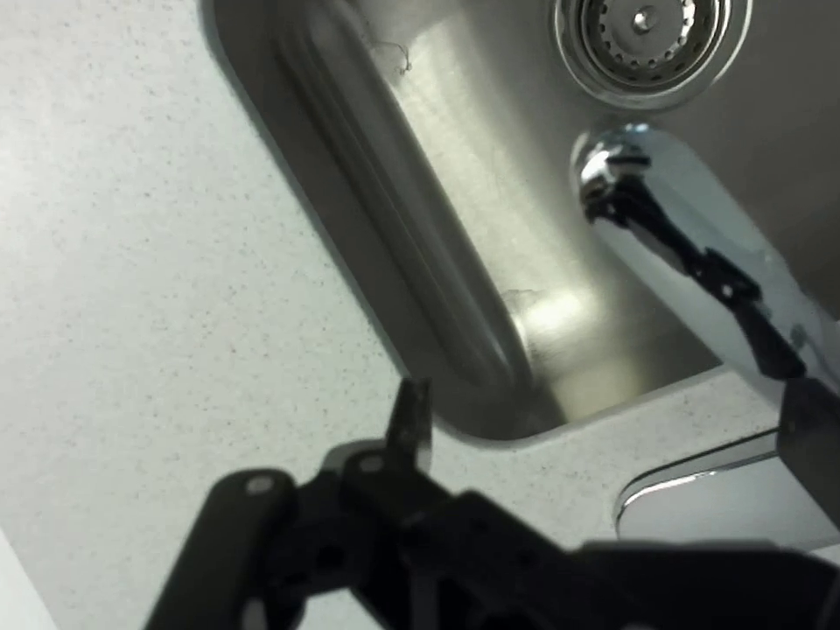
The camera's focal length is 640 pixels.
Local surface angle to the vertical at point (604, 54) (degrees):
73°
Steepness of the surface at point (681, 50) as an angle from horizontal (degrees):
19°
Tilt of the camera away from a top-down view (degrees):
23°
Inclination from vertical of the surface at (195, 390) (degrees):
90°
